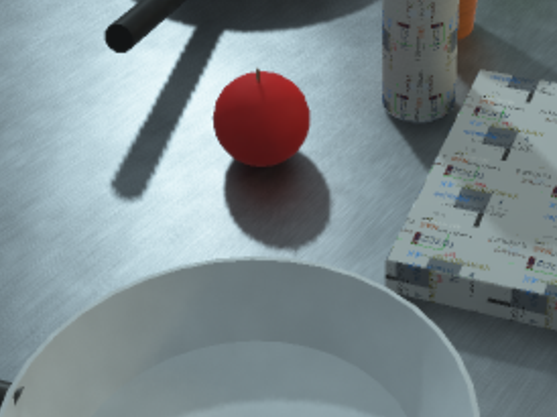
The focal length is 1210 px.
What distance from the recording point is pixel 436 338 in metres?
0.638

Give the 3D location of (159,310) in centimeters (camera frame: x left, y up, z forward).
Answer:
(6.7, -5.7, 68.8)

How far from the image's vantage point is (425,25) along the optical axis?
31.71 inches

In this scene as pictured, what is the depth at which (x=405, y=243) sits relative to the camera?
72.4 cm

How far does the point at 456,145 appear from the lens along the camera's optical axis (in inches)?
31.34

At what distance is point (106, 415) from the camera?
26.09 inches

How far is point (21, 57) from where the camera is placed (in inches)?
37.72

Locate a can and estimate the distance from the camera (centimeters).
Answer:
(419, 21), 80.4 centimeters

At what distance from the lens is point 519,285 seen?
0.690 m

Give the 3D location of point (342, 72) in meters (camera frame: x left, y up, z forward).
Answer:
(-0.049, 0.104, 0.919)

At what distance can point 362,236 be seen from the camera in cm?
77.0
